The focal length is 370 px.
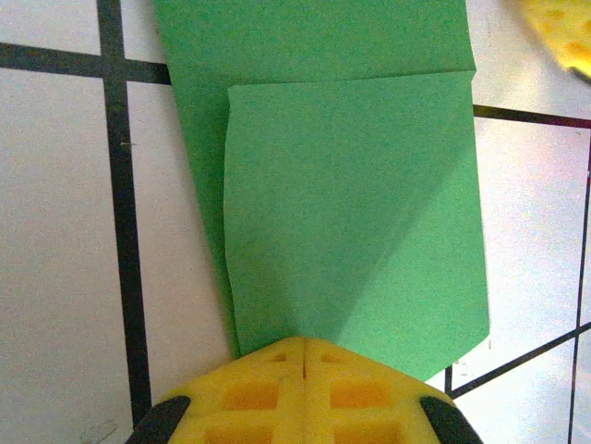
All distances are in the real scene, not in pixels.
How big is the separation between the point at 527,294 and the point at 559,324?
0.036m

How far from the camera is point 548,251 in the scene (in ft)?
0.515

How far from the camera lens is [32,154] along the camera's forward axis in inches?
2.46

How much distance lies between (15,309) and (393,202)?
0.301ft

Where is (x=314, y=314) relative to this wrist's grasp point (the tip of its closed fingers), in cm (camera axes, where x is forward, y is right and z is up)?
(0.2, 0.4, 1.1)

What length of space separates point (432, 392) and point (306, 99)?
68 mm

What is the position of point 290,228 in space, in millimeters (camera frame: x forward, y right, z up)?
(90, -1, -1)

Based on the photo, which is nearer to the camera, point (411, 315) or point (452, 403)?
point (452, 403)

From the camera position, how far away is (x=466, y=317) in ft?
0.425

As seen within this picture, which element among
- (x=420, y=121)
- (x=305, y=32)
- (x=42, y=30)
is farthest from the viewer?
(x=420, y=121)

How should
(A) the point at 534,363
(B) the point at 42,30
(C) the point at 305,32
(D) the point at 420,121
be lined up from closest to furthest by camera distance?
(B) the point at 42,30
(C) the point at 305,32
(D) the point at 420,121
(A) the point at 534,363

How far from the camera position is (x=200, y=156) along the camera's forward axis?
0.252ft

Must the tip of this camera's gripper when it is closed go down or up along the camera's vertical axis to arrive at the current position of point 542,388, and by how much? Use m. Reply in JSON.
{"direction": "down", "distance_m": 0.041}

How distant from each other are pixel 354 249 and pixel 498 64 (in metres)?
0.087

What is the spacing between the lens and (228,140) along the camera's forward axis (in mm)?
79

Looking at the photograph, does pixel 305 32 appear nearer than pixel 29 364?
No

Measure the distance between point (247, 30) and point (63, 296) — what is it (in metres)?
0.065

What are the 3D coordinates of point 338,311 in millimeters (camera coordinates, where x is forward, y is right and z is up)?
(100, 12, -24)

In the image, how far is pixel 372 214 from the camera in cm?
10.3

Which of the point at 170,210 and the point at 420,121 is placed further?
the point at 420,121

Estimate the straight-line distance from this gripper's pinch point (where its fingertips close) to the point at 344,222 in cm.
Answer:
3.7

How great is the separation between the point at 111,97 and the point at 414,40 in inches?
3.28

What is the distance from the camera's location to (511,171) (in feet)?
0.448

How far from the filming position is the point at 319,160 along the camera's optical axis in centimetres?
9.2

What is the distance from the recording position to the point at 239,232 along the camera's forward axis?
0.083 metres

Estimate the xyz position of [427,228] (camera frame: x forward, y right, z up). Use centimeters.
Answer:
(11.5, 4.2, -0.1)

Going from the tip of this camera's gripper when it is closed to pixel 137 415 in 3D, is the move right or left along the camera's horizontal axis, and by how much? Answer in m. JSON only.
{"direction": "left", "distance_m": 0.034}
